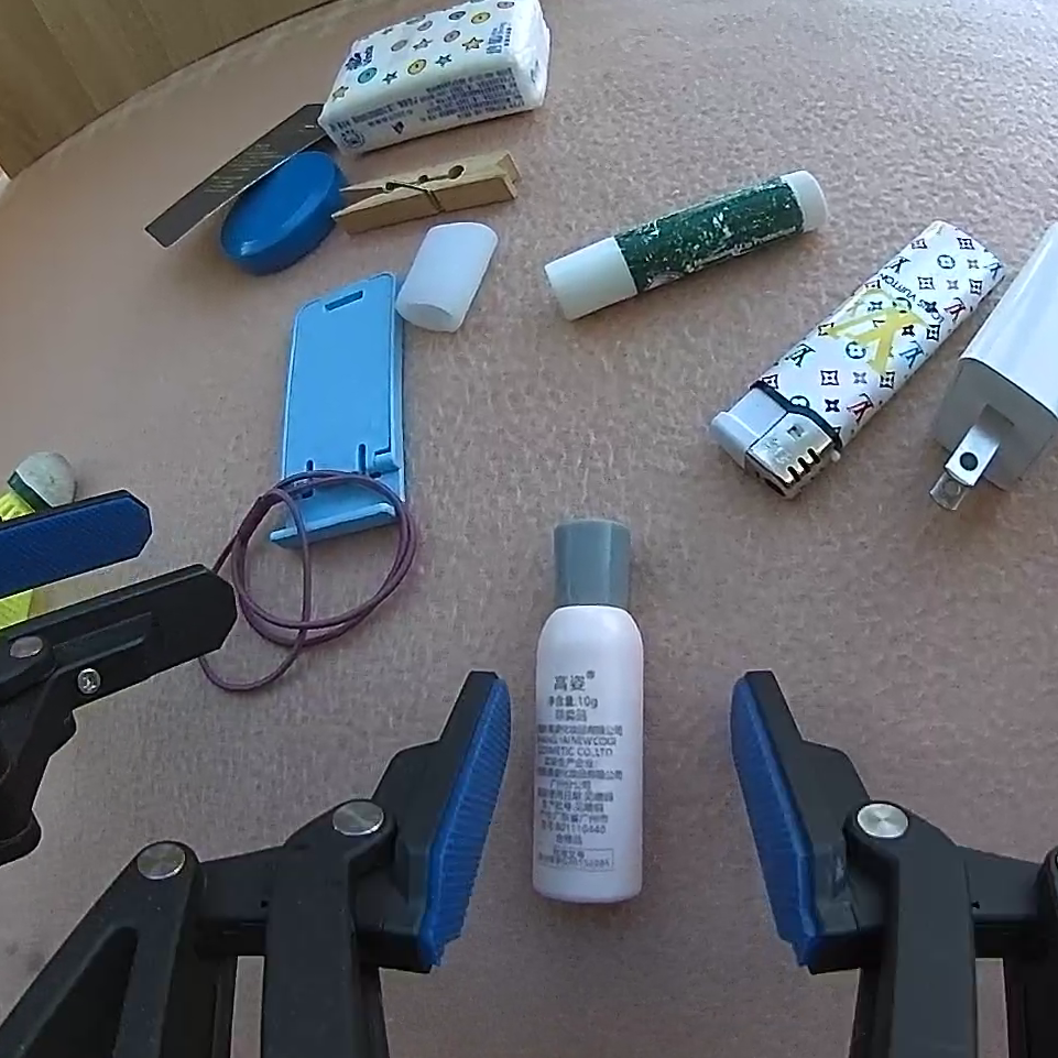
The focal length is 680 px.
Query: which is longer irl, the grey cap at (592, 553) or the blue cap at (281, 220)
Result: the blue cap
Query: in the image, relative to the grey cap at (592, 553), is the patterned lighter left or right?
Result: right
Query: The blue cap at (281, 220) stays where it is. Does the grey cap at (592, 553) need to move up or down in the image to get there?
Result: up
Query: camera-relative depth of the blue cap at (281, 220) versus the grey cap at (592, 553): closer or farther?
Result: farther
